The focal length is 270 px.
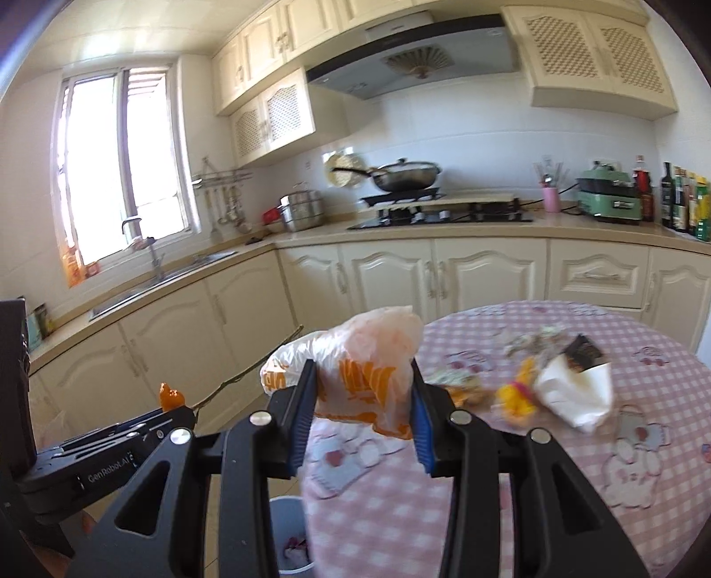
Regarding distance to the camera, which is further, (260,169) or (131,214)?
(260,169)

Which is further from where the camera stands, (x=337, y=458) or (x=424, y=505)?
(x=337, y=458)

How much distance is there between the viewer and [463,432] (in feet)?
0.224

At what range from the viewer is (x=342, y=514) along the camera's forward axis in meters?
0.176

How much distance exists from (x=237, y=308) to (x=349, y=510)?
1.168 metres

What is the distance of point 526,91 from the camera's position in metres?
0.878

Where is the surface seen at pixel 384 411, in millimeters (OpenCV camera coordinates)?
(10, 45, 100)

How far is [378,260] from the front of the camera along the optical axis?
1080mm

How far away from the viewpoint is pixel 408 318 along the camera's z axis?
11.7 cm

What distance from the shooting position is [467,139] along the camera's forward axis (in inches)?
45.96

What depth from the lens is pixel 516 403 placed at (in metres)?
0.221

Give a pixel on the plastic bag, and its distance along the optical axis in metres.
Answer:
(356, 369), 0.102 metres

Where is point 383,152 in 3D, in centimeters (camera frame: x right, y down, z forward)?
(14.9, -85.1, 144.6)

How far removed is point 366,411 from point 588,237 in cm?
90.7

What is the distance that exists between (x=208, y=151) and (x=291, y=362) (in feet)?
6.444

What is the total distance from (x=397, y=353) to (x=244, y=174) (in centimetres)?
205.7

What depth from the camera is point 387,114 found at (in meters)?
1.327
